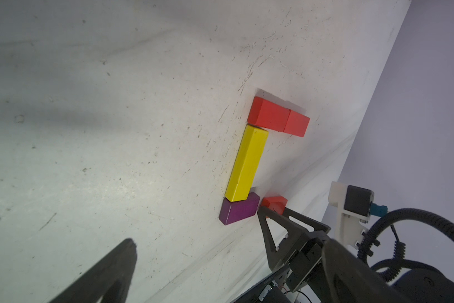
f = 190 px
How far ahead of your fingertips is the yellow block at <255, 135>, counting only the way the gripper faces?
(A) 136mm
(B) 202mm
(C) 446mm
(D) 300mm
A

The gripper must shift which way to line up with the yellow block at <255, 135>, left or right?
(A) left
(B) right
B

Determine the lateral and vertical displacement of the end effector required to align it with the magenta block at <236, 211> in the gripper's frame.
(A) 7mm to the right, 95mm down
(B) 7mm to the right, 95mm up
A

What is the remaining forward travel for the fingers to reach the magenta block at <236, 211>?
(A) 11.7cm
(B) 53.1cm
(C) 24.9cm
A

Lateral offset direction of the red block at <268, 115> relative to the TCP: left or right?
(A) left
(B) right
B

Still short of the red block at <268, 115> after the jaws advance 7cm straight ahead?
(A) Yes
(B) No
A

